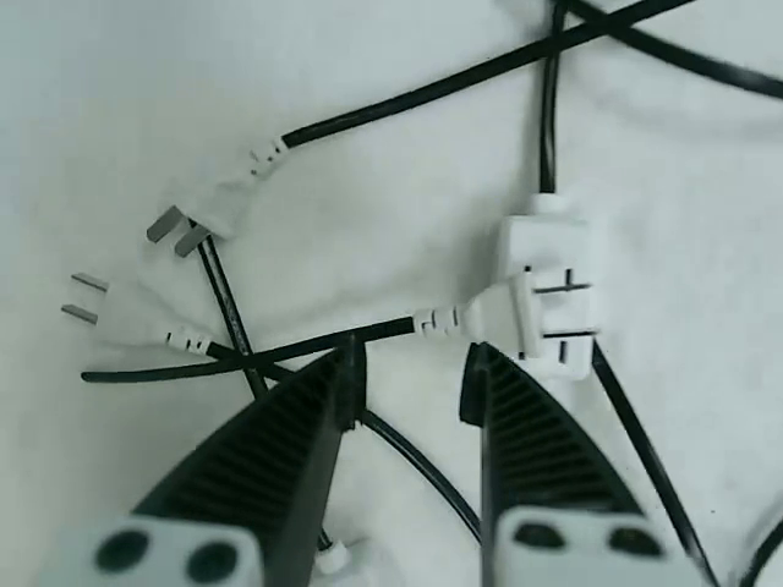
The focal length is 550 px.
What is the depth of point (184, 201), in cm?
18.9
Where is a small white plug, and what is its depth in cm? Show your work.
Pixel: (131, 318)
Edges: (133, 344), (143, 288)
Apparent size = √((143 - 133)² + (344 - 288)²) = 57 px
Actual size ≈ 2.0 cm
Depth = focal length · actual size / apparent size = 550 · 2.0 / 57 = 19.3 cm
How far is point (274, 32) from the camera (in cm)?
17.9
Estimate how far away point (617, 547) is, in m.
0.07
